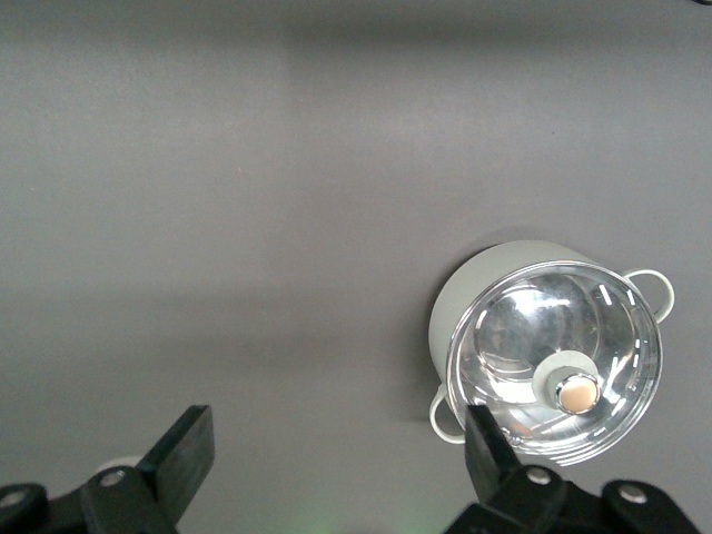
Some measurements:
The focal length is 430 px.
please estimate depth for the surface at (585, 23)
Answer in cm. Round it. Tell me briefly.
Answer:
52 centimetres from the camera.
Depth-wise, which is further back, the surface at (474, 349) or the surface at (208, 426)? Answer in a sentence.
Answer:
The surface at (474, 349) lies farther out.
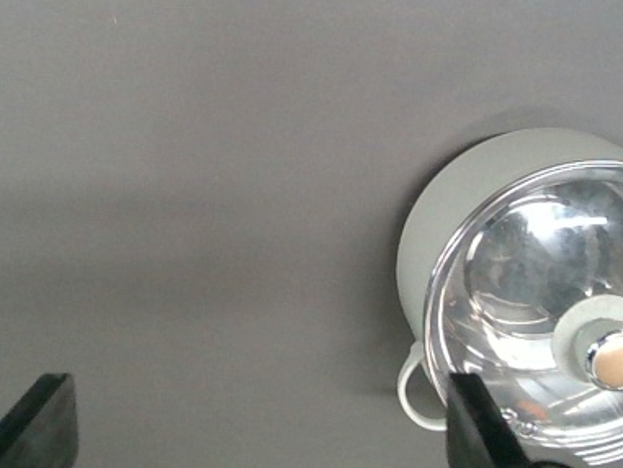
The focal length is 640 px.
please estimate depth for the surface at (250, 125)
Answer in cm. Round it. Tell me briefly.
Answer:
56 centimetres from the camera.
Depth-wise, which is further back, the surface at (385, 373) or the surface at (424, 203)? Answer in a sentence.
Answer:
The surface at (385, 373) lies farther out.
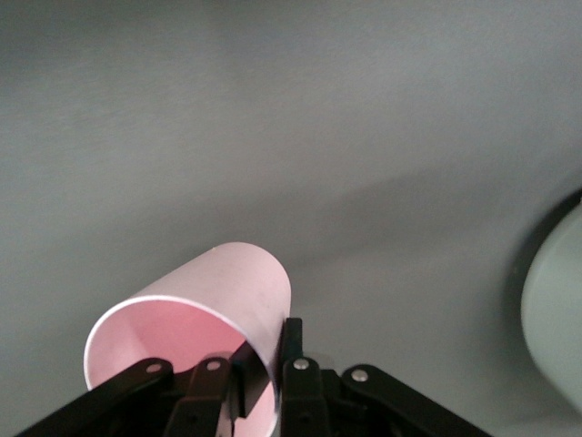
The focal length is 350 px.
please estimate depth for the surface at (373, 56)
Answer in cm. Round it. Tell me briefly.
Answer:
27 centimetres from the camera.
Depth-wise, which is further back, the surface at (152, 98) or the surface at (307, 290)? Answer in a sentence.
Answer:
The surface at (307, 290) lies farther out.
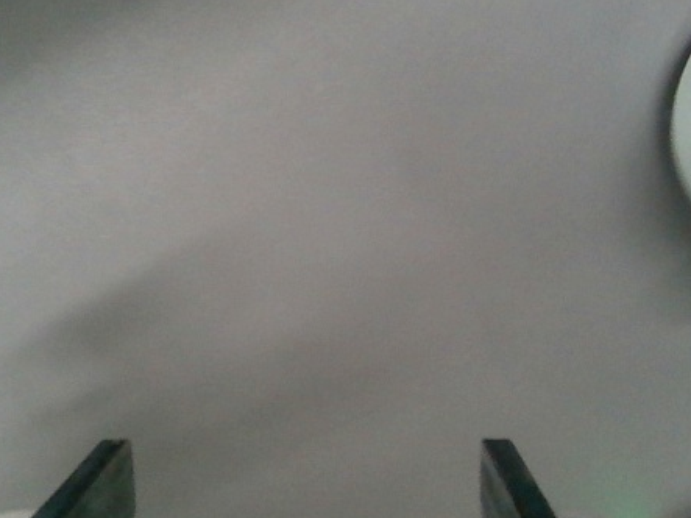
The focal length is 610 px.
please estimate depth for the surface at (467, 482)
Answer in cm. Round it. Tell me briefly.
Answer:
68 centimetres from the camera.
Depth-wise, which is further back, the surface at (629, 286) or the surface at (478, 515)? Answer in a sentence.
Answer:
The surface at (478, 515) lies farther out.
